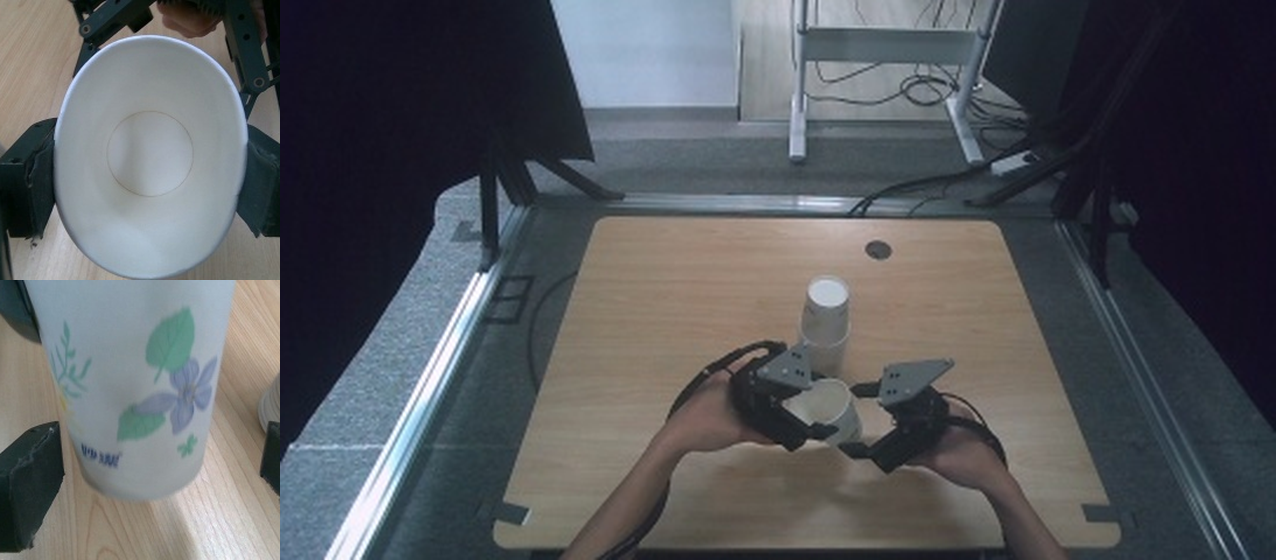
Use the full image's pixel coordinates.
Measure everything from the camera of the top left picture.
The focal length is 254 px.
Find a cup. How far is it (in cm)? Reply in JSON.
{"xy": [151, 153], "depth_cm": 12.6}
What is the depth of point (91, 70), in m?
0.091
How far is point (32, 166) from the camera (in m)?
0.076
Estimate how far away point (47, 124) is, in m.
0.095
